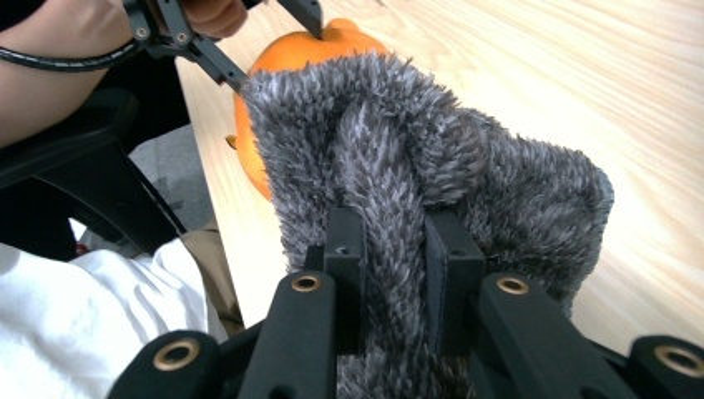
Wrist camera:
### Which of these is closer to the viewer: the cloth near (x=482, y=158) or the spot at pixel (x=117, y=293)? Answer in a sentence.
It looks like the cloth near (x=482, y=158) is nearer.

### What distance is there between the spot at pixel (x=261, y=187) and the cloth near (x=482, y=158)? (Unit: inches) Tell me briefly.
Close to 6.6 inches.

### Which one's nearer, the spot at pixel (x=565, y=65) or the spot at pixel (x=261, y=187)? Answer in a sentence.
The spot at pixel (x=261, y=187) is nearer the lens.

### Kindly provide the distance between the spot at pixel (x=641, y=137) and the spot at pixel (x=467, y=165). (Unit: inches) Tell me briefly.
Roughly 8.2 inches.

### Distance of the spot at pixel (x=467, y=165) from the lens? (Unit: inches) Tell me briefly.
Looks like 3.6 inches.

